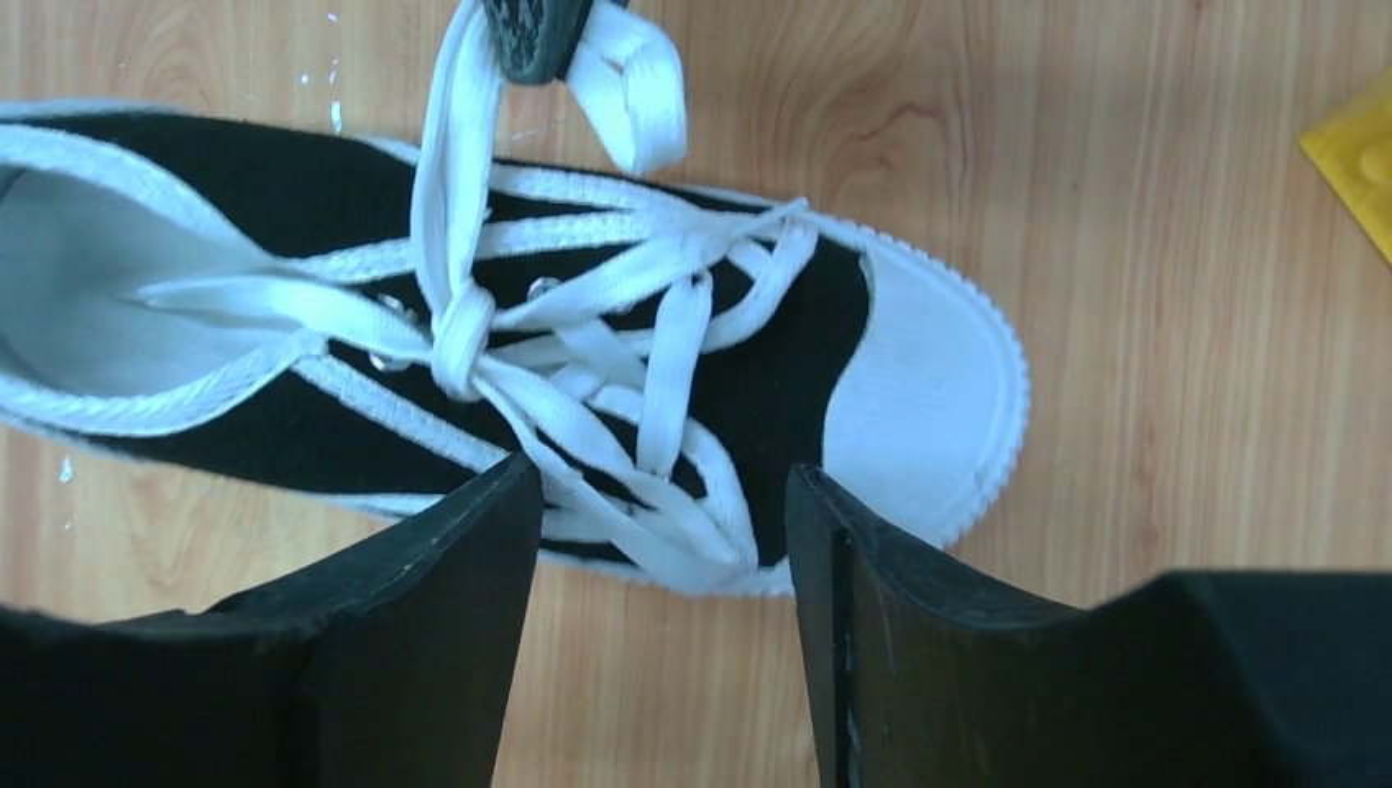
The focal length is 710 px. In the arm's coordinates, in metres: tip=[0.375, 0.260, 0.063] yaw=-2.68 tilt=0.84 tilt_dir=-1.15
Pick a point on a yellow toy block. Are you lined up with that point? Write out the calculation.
Yellow toy block: at (1346, 143)
Spot straight below the gripper: (660, 473)
Offset right in the image ~ 0.176 m
Offset up in the image ~ 0.079 m
Image right, in the arm's axes = (cos(yaw), sin(yaw)) = (cos(-2.68), sin(-2.68)) = (-0.895, -0.445)
Image up, in the arm's axes = (-sin(yaw), cos(yaw)) = (0.445, -0.895)
Move = offset right * image right + offset up * image up = 0.176 * (-0.895, -0.445) + 0.079 * (0.445, -0.895) = (-0.122, -0.149) m
New position = tip + move = (0.375, 0.260) + (-0.122, -0.149) = (0.253, 0.111) m
Distance to move = sqrt((-0.122)**2 + (-0.149)**2) = 0.193 m
Lined up (within 0.02 m)? 0.193 >= 0.02, so no
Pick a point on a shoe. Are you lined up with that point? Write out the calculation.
Shoe: at (320, 316)
Spot straight below the gripper: (660, 473)
Offset right in the image ~ -0.065 m
Offset up in the image ~ 0.033 m
Image right, in the arm's axes = (cos(yaw), sin(yaw)) = (cos(-2.68), sin(-2.68)) = (-0.895, -0.445)
Image up, in the arm's axes = (-sin(yaw), cos(yaw)) = (0.445, -0.895)
Move = offset right * image right + offset up * image up = -0.065 * (-0.895, -0.445) + 0.033 * (0.445, -0.895) = (0.073, -0.001) m
New position = tip + move = (0.375, 0.260) + (0.073, -0.001) = (0.448, 0.259) m
Distance to move = sqrt(0.073**2 + (-0.001)**2) = 0.073 m
Lined up (within 0.02 m)? 0.073 >= 0.02, so no
